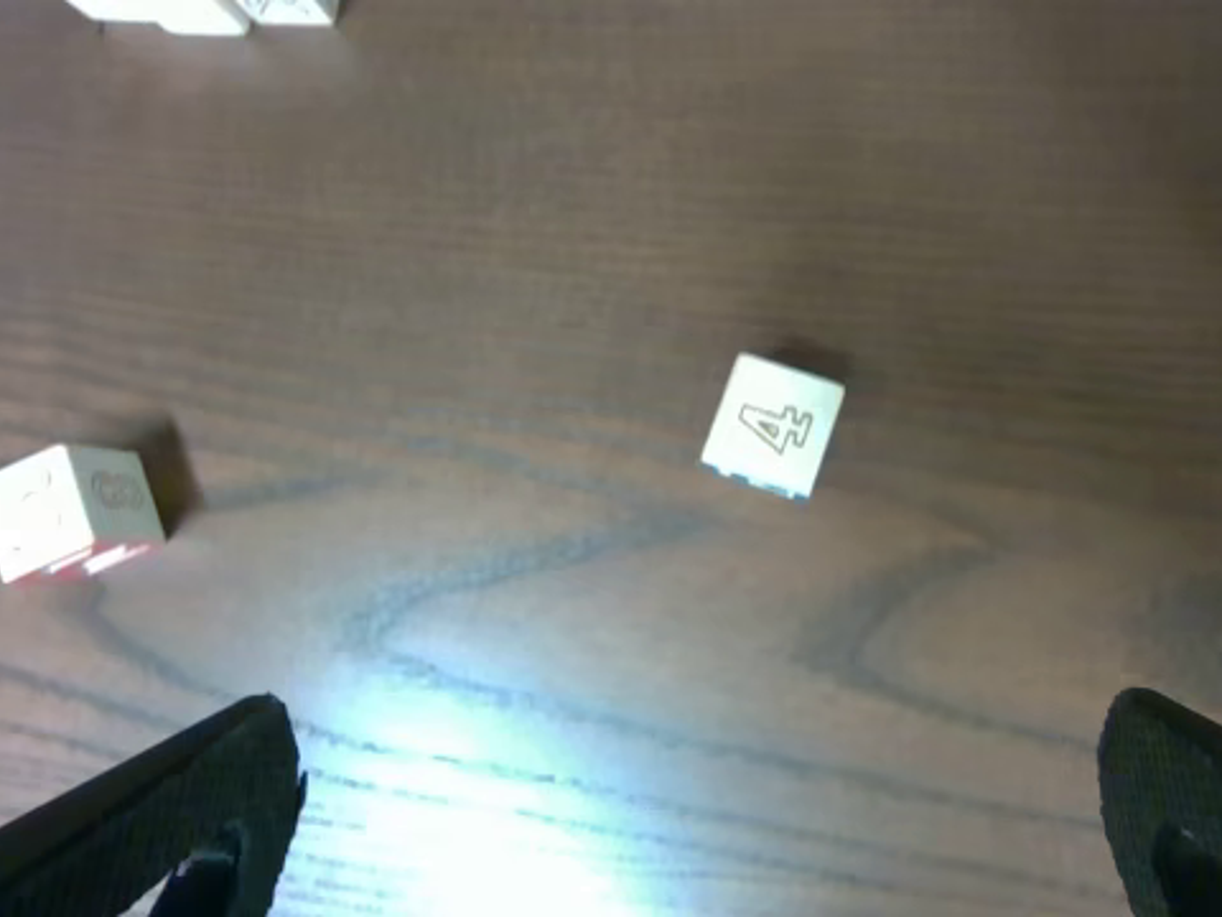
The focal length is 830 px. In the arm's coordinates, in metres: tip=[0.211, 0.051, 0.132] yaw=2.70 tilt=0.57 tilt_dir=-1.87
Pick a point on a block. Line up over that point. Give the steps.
Block: pixel (780, 403)
Going straight down, the gripper lands at: (732, 644)
Error right in the image ≈ 0.014 m
Error up in the image ≈ 0.064 m
Image right, in the arm's axes = (cos(yaw), sin(yaw)) = (cos(2.70), sin(2.70)) = (-0.904, 0.427)
Image up, in the arm's axes = (-sin(yaw), cos(yaw)) = (-0.427, -0.904)
Move = error right * image right + error up * image up = 0.014 * (-0.904, 0.427) + 0.064 * (-0.427, -0.904) = (-0.040, -0.052) m
New position = tip + move = (0.211, 0.051) + (-0.040, -0.052) = (0.171, -0.001) m
Distance to move = sqrt((-0.040)^2 + (-0.052)^2) = 0.066 m
Lined up already (within 0.02 m)? 0.066 >= 0.02, so no
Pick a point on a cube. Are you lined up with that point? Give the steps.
Cube: pixel (67, 505)
Going straight down, the gripper lands at: (732, 644)
Error right in the image ≈ -0.185 m
Error up in the image ≈ 0.038 m
Image right, in the arm's axes = (cos(yaw), sin(yaw)) = (cos(2.70), sin(2.70)) = (-0.904, 0.427)
Image up, in the arm's axes = (-sin(yaw), cos(yaw)) = (-0.427, -0.904)
Move = error right * image right + error up * image up = -0.185 * (-0.904, 0.427) + 0.038 * (-0.427, -0.904) = (0.151, -0.113) m
New position = tip + move = (0.211, 0.051) + (0.151, -0.113) = (0.362, -0.062) m
Distance to move = sqrt(0.151^2 + (-0.113)^2) = 0.189 m
Lined up (within 0.02 m)? 0.189 >= 0.02, so no
